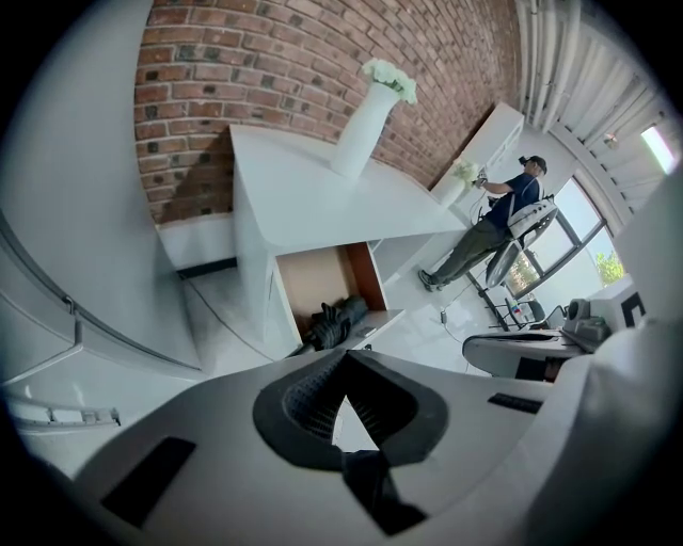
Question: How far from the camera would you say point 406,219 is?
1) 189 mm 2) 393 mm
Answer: 2

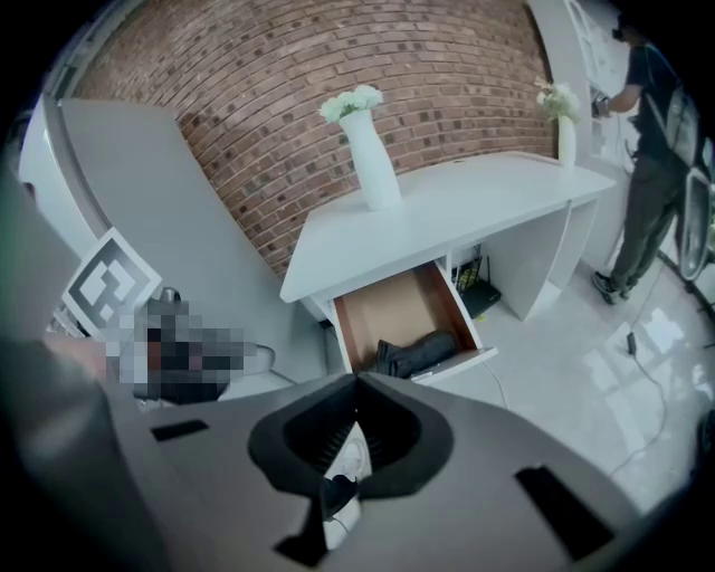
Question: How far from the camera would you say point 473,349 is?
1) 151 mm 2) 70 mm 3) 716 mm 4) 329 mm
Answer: 4

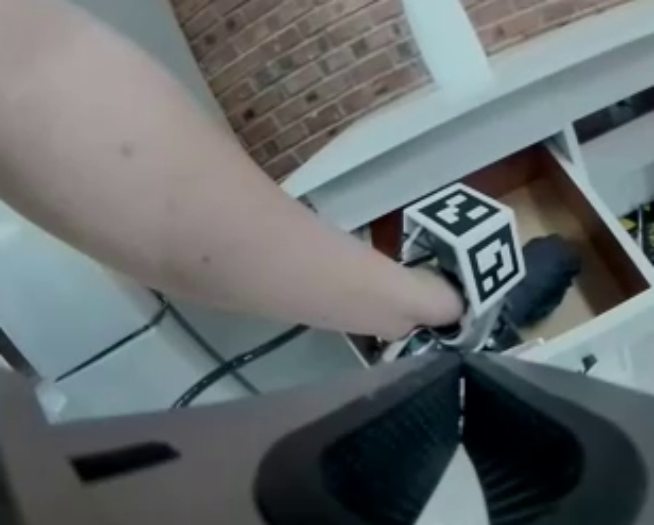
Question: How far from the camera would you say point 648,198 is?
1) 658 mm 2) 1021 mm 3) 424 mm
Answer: 1

